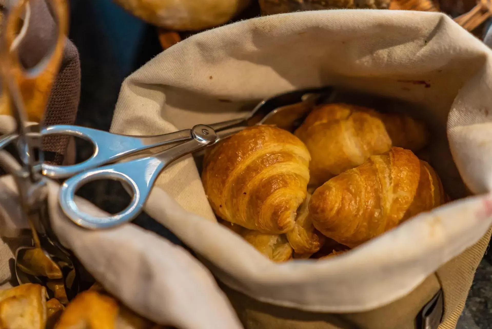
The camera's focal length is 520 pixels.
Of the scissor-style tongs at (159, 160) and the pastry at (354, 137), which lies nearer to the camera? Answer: The scissor-style tongs is closer to the camera.
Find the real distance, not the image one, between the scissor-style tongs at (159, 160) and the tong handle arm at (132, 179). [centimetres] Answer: It comes to 2.3 cm.
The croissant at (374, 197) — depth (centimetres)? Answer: Approximately 35.1 cm.
